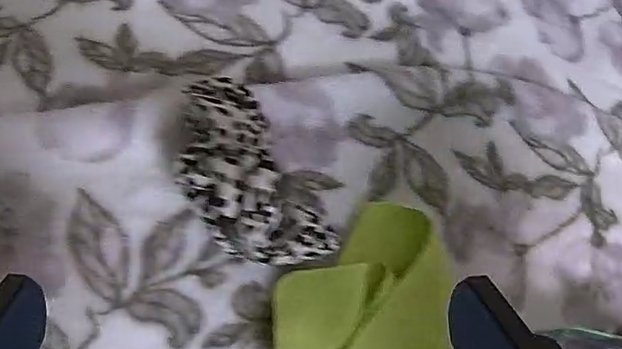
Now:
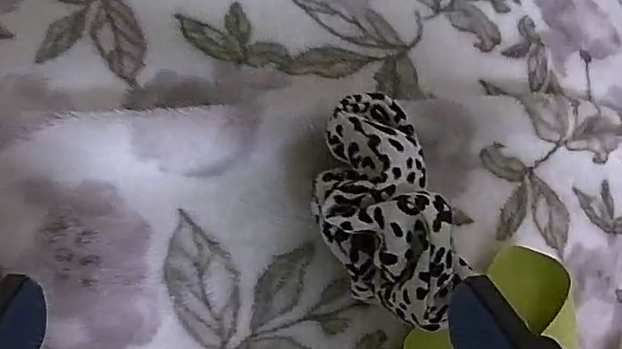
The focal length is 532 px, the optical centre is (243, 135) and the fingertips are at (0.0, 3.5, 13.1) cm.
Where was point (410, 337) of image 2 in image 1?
[279, 287]
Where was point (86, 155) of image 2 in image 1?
[5, 150]
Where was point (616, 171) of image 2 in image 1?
[503, 132]
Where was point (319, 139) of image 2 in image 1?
[182, 121]
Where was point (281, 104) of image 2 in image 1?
[156, 98]
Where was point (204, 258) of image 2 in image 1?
[99, 226]
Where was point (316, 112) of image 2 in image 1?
[182, 101]
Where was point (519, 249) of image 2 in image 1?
[392, 207]
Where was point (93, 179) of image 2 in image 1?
[11, 168]
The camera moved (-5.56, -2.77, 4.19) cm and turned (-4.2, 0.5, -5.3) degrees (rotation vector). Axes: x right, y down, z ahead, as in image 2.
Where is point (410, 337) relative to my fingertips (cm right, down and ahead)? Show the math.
In image 1: (279, 287)
Lens distortion: too large to triangulate
Estimated depth ≈ 18.6 cm
Right of the camera ≈ 6.4 cm
Down from the camera ≈ 7.7 cm
Offset = (right, down, depth) - fingertips = (6.4, 7.7, 18.6) - (0.0, 3.5, 13.1) = (6.4, 4.2, 5.5) cm
Between the fingers? no
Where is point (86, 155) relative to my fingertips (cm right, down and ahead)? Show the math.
In image 1: (5, 150)
Lens distortion: too large to triangulate
Estimated depth ≈ 18.8 cm
Right of the camera ≈ -5.7 cm
Down from the camera ≈ 0.7 cm
Offset = (right, down, depth) - fingertips = (-5.7, 0.7, 18.8) - (0.0, 3.5, 13.1) = (-5.7, -2.8, 5.7) cm
Between the fingers? no
